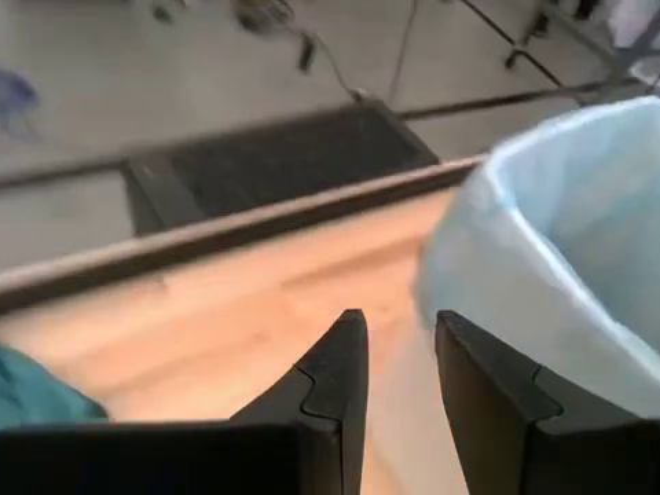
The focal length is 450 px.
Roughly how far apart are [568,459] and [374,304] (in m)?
0.43

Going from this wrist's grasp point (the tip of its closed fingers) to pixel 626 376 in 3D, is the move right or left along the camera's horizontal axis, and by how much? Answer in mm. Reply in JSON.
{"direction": "right", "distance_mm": 87}

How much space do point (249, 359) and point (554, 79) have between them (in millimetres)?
2924

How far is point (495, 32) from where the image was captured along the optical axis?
114.43 inches

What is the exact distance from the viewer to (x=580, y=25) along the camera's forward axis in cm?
229.2

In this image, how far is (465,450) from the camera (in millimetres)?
82

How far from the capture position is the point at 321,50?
7.397ft

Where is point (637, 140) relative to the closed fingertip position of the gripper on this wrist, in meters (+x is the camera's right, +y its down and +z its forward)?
(0.183, -0.091, 0.169)

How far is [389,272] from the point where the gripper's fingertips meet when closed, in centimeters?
40.4

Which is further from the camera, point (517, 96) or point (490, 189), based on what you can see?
point (517, 96)

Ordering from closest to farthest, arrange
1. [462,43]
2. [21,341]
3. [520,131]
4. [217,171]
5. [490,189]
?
1. [490,189]
2. [21,341]
3. [217,171]
4. [520,131]
5. [462,43]

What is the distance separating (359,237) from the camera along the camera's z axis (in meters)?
0.53

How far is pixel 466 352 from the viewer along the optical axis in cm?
7.8

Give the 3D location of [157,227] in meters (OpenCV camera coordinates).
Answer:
(-0.274, -0.032, 0.735)

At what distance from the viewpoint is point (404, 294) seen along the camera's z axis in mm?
495

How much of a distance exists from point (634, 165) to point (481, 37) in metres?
2.92

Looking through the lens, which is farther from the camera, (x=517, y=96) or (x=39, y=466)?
(x=517, y=96)

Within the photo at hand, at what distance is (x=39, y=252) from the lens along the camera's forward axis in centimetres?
128.6

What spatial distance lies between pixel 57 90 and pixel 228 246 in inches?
62.76

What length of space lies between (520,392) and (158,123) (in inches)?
71.96

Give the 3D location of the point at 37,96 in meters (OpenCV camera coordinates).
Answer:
(-1.022, -0.529, 1.643)

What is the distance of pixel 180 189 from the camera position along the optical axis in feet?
2.53

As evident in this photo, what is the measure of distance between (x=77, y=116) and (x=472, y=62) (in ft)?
6.73

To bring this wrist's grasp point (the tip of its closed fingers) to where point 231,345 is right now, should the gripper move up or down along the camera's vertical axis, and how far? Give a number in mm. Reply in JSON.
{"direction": "down", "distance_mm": 71}

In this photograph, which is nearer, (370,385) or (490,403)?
(490,403)

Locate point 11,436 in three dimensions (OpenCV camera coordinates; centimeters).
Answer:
(-2.4, 1.5, 3.6)

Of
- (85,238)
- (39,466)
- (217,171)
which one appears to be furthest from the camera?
(85,238)
